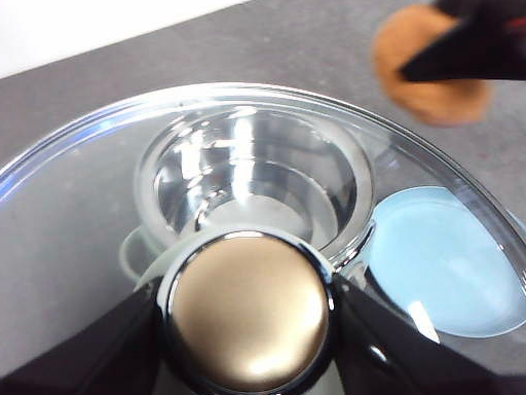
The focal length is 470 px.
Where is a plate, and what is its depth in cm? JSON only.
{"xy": [445, 267], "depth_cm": 54.7}
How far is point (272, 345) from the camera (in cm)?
10.1
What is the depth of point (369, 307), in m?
0.11
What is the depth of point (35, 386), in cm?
6.9
